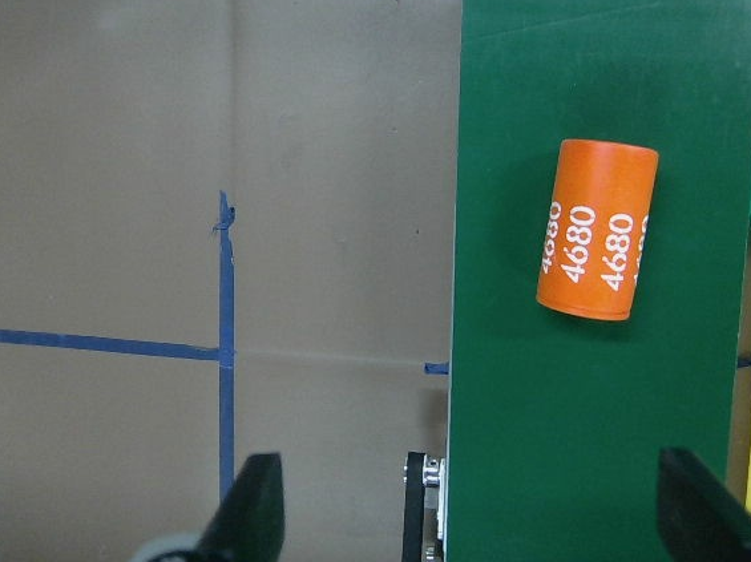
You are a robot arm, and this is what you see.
fingertip line-up move for the orange cylinder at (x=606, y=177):
74 mm right, 77 mm up.
forward end effector travel left to the orange cylinder:
134 mm.
